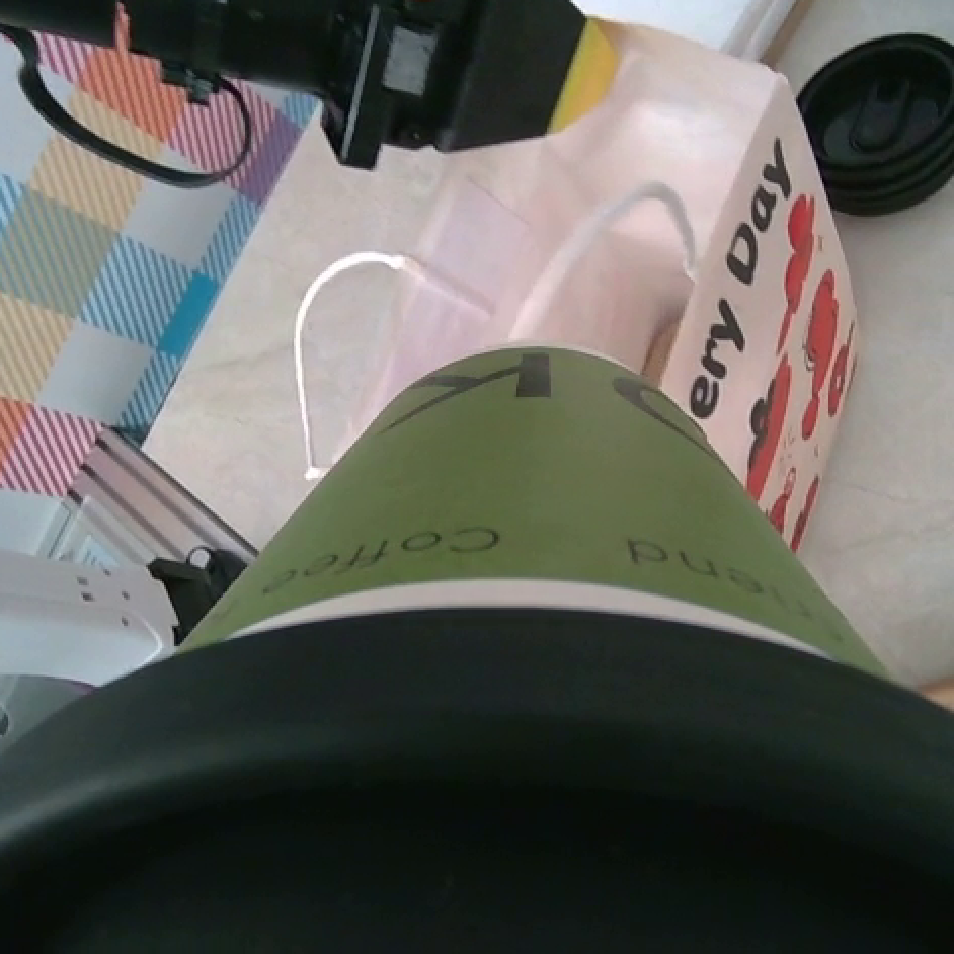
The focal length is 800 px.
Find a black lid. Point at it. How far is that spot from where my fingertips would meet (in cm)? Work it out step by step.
Where the fingertips would meet: pixel (503, 770), depth ≈ 9.3 cm
Black lid: pixel (890, 108), depth ≈ 44.3 cm
Forward = object depth - fingertip depth = 44.3 - 9.3 = 35.0 cm
Right of the fingertips ≈ 22.3 cm
Down from the fingertips ≈ -23.8 cm
Total distance = √(forward² + right² + down²) = √(35.0² + 22.3² + (-23.8)²) = 47.8 cm
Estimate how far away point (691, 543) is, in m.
0.08
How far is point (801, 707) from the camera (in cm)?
5.2
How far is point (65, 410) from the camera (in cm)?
74.1
